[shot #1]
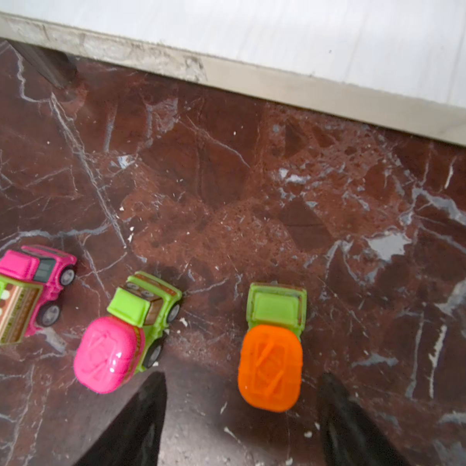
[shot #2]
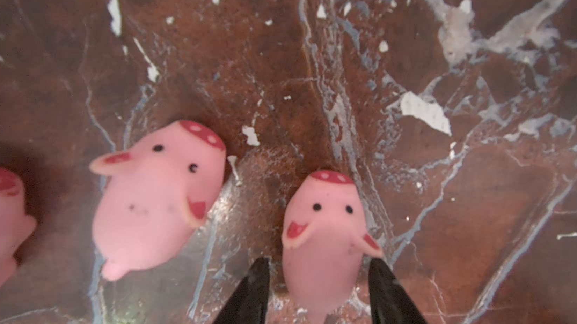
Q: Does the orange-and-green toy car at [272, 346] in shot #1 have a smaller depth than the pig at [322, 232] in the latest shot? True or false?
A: false
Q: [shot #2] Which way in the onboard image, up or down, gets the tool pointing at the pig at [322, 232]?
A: up
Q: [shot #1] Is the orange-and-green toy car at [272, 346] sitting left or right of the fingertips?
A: right
